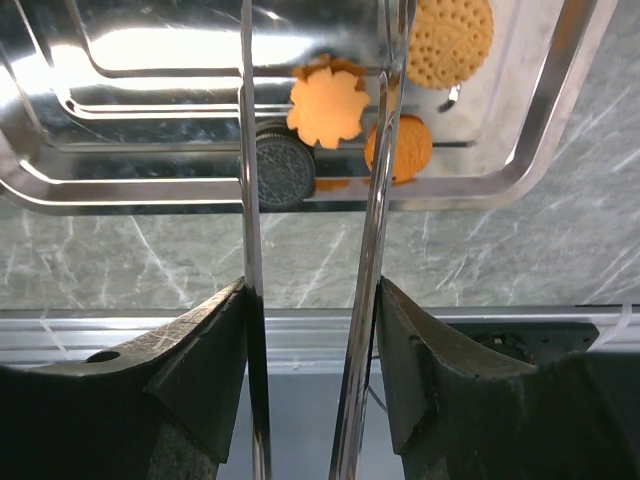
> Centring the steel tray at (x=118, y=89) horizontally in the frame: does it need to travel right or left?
right
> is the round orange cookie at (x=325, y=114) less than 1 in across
No.
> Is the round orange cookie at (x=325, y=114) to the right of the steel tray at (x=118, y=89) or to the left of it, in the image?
right
